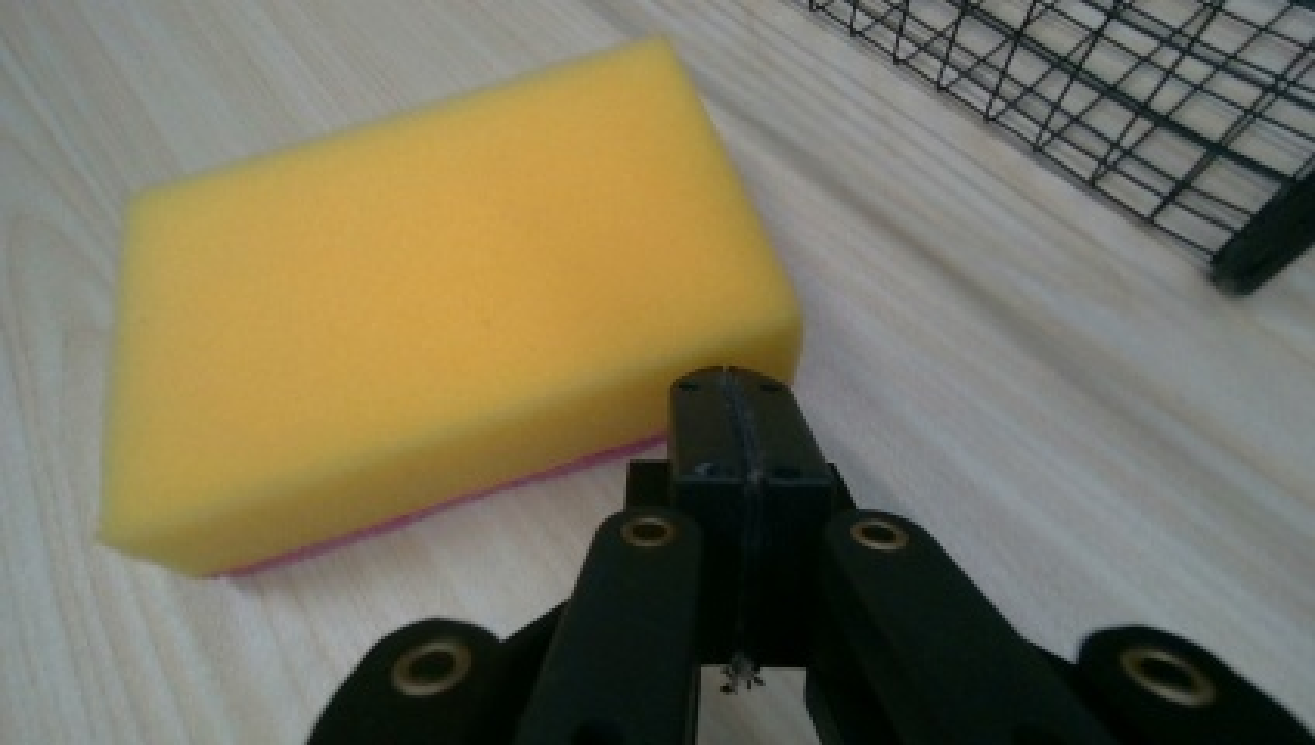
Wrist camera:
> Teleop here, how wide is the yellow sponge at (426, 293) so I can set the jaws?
Roughly 70mm
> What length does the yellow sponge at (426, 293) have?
Roughly 107mm
